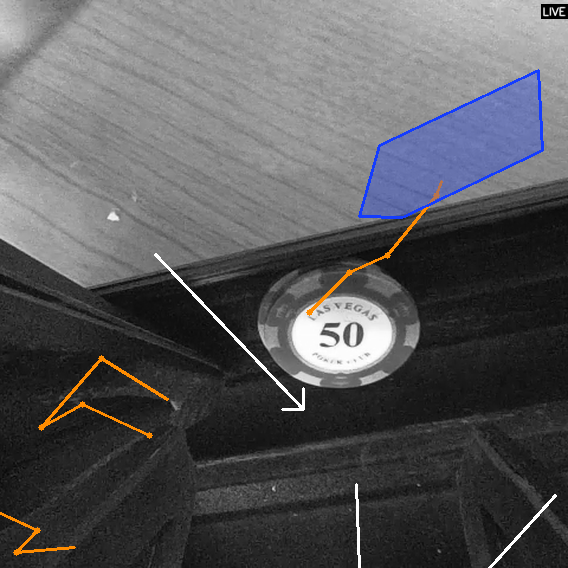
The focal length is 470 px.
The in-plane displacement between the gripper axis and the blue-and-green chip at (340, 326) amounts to 0.3cm right and 1.1cm up.
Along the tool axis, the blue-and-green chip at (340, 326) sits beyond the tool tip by 3.0cm.
